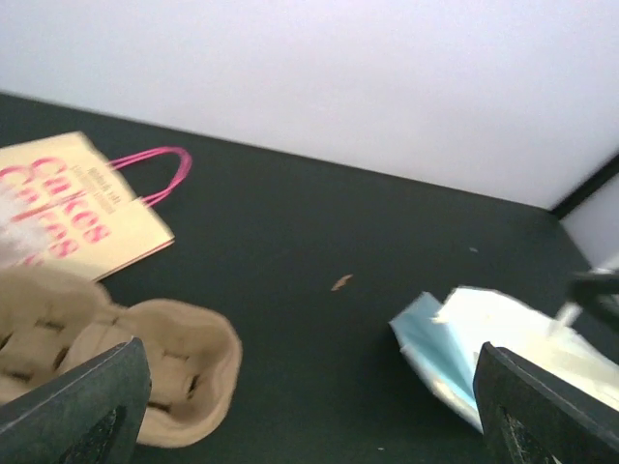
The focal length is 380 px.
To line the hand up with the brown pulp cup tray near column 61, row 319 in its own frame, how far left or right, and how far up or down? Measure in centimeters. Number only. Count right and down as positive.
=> (-22, 13)
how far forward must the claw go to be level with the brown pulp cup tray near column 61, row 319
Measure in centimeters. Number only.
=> 18
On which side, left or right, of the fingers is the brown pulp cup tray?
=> left
